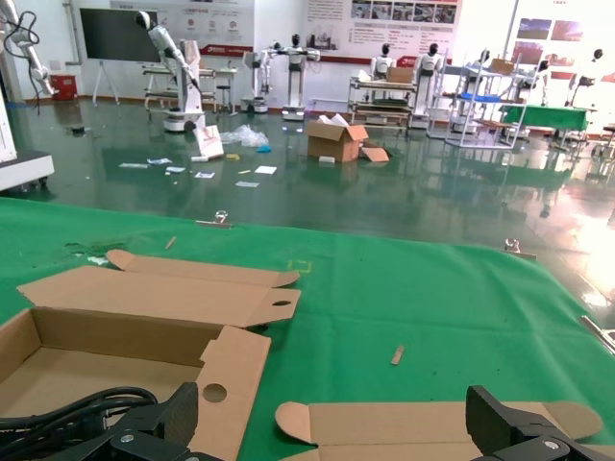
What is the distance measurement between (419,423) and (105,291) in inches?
15.61

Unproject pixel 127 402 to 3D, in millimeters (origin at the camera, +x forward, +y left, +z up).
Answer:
(316, 154, -144)

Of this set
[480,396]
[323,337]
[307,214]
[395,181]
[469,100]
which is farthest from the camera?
[469,100]

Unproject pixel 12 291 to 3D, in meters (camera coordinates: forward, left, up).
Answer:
(0.505, 0.402, -0.079)

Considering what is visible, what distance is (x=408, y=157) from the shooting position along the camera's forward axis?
437.5 cm

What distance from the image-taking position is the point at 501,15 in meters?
5.02

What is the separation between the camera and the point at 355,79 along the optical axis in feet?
17.21

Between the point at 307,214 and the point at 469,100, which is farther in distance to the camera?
the point at 469,100

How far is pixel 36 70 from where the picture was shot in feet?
11.15

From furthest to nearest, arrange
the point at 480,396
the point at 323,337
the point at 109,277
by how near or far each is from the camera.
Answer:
the point at 109,277, the point at 323,337, the point at 480,396

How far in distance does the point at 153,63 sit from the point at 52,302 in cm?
594.6

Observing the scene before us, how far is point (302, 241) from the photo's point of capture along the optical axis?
714 mm

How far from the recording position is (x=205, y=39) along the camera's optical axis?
5.43m

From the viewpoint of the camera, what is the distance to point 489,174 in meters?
3.94

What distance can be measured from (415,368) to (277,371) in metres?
0.16

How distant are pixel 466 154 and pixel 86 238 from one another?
4608mm

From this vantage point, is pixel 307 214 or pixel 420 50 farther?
pixel 420 50

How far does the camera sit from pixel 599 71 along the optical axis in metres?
4.85

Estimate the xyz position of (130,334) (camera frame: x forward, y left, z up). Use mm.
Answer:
(406, 194, -110)

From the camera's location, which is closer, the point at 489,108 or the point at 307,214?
the point at 307,214

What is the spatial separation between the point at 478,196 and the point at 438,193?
1.136 ft

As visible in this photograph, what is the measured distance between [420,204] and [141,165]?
100.85 inches

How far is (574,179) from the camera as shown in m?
4.00
